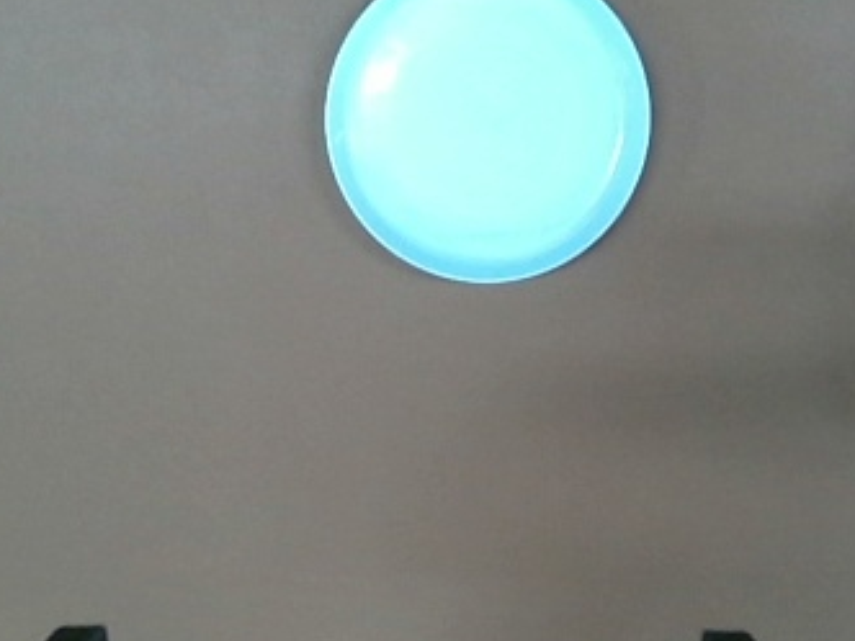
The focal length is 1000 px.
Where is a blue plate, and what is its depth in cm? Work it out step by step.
Pixel: (490, 111)
Edge pixels: (325, 118), (650, 118)
Size in the image = 650 - 325 = 325 px
Actual size ≈ 18.7 cm
Distance from the camera = focal length · actual size / size in the image = 1000 · 18.7 / 325 = 57.5 cm
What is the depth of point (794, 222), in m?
0.596
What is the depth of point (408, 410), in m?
0.619
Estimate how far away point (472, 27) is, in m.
0.574
